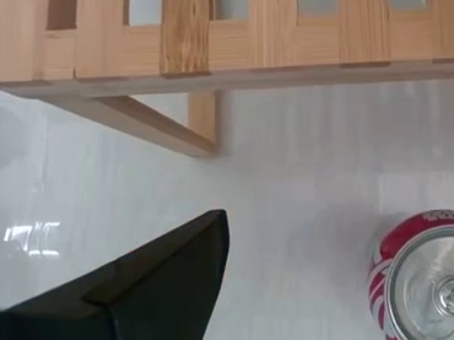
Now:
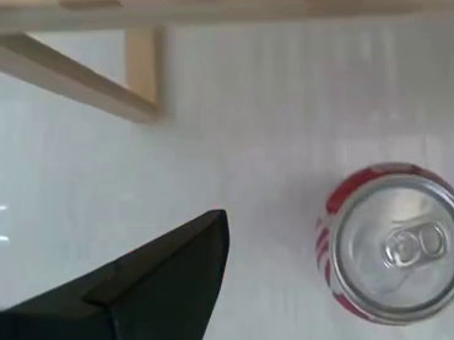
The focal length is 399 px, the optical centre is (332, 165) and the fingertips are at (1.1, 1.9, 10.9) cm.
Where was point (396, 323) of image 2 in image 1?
out of view
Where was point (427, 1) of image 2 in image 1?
out of view
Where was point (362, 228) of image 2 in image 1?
[416, 274]
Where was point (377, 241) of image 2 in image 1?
[430, 287]
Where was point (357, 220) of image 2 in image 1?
[411, 266]
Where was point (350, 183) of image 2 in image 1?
[404, 229]
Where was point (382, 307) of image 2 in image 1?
out of view
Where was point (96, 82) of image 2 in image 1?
[168, 128]
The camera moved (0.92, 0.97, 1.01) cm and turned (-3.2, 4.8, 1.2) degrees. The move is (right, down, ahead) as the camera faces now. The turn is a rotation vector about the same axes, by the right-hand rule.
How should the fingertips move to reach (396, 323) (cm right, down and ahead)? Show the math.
Match in image 1: out of view, so can't triangulate
Estimated depth ≈ 14.7 cm
Right of the camera = (x − centre x) × depth / focal length = (396 − 332) × 14.7 / 399 = 2.4 cm
Down from the camera = (y − centre y) × depth / focal length = (323 − 165) × 14.7 / 399 = 5.8 cm
From the fingertips = (right, down, depth) − fingertips = (2.4, 5.8, 14.7) − (1.1, 1.9, 10.9) = (1.3, 3.9, 3.8) cm
Would the fingertips close on that exact spot? no
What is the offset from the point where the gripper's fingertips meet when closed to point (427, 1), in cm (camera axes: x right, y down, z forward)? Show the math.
Match in image 1: out of view, so can't triangulate
Estimated depth ≈ 11.5 cm
Right of the camera = (x − centre x) × depth / focal length = (427 − 332) × 11.5 / 399 = 2.7 cm
Down from the camera = (y − centre y) × depth / focal length = (1 − 165) × 11.5 / 399 = -4.7 cm
From the fingertips = (right, down, depth) − fingertips = (2.7, -4.7, 11.5) − (1.1, 1.9, 10.9) = (1.6, -6.6, 0.6) cm
Would the fingertips close on that exact spot? no
